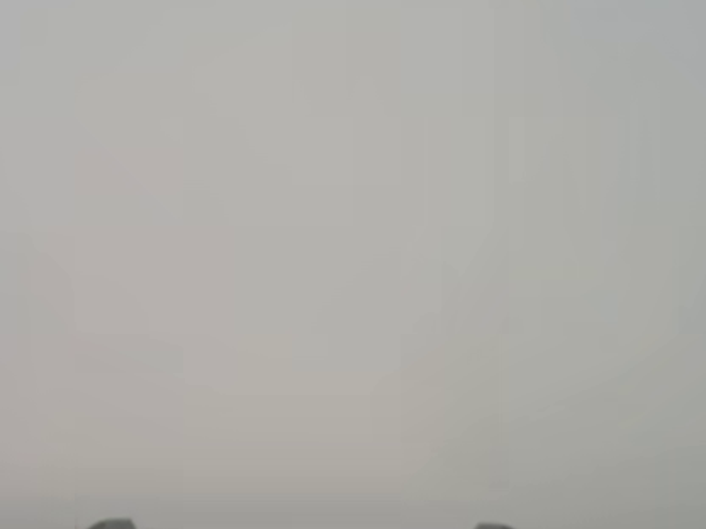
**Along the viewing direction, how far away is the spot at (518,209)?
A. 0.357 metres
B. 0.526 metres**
B

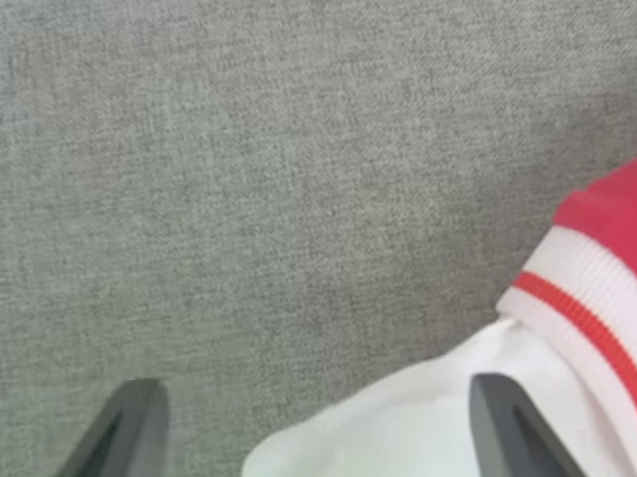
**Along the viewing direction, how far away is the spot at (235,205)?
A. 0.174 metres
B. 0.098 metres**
A

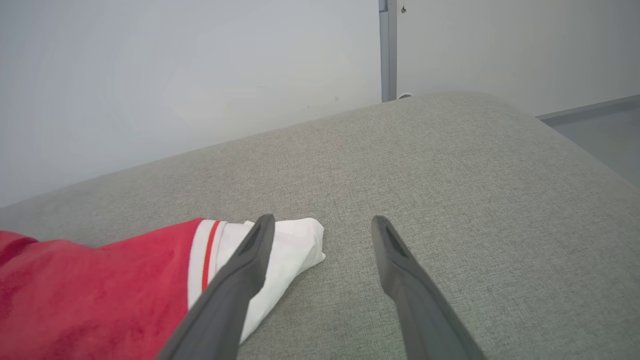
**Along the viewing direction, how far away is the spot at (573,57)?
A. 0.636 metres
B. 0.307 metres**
A

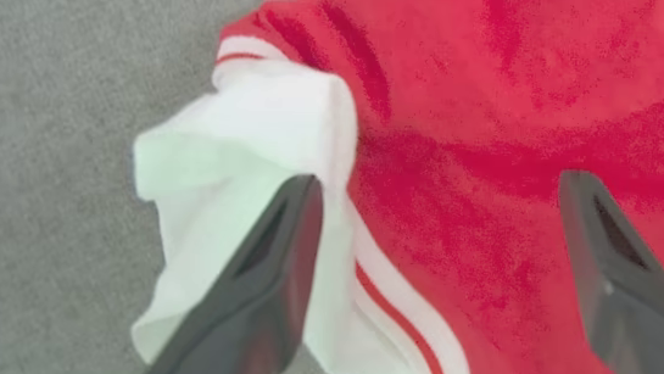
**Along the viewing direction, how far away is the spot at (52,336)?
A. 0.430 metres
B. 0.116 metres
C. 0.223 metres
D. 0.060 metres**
C

